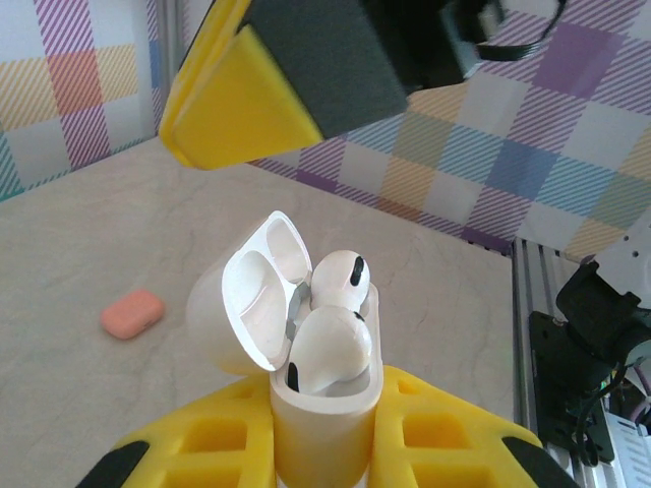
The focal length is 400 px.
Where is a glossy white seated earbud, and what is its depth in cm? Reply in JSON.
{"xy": [331, 346], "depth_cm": 7.1}
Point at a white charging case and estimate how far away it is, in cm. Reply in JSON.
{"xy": [312, 446], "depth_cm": 6.8}
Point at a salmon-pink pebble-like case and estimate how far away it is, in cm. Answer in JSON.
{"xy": [138, 310], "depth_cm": 41.7}
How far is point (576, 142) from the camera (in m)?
0.63
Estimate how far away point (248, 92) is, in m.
0.10
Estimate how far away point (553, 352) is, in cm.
46.0
